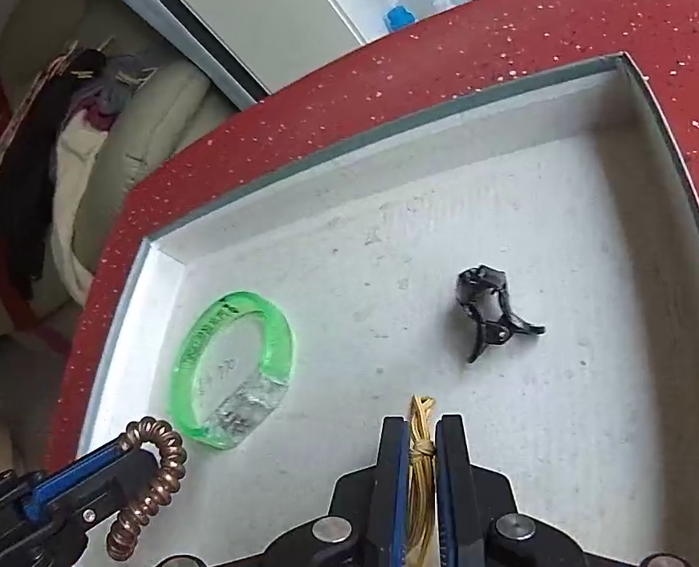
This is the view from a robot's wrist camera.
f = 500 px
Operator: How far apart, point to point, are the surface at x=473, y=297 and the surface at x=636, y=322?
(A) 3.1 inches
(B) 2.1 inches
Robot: B
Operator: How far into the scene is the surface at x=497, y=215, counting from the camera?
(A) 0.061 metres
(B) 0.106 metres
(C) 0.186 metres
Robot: C
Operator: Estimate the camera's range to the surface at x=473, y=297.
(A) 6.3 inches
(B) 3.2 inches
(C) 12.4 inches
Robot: A
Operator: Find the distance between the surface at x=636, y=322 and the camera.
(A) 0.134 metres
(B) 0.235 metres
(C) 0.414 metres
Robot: A
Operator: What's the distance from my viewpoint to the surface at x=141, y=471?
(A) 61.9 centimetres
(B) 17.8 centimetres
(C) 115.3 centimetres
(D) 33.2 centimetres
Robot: B
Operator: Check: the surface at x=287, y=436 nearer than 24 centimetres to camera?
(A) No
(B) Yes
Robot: B
